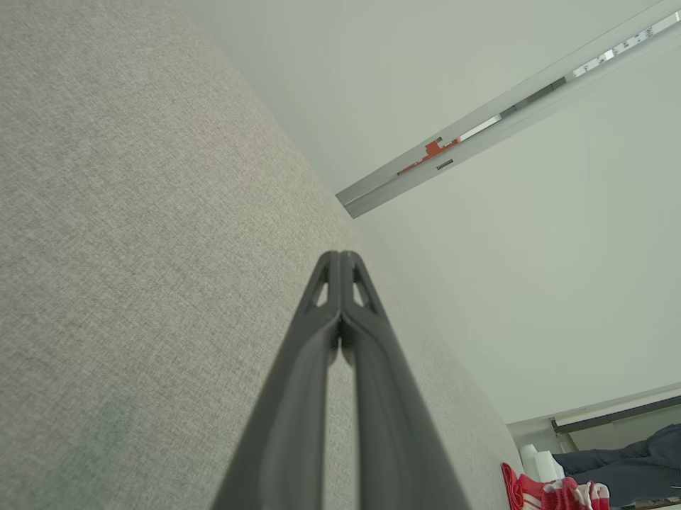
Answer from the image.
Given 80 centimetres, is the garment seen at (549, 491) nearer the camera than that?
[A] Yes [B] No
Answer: A
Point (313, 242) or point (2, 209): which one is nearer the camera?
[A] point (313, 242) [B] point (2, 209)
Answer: B
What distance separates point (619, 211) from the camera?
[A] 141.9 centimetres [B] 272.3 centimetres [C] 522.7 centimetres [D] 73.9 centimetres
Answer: D
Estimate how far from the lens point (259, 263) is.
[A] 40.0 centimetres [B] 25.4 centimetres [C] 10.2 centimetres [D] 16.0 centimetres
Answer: B
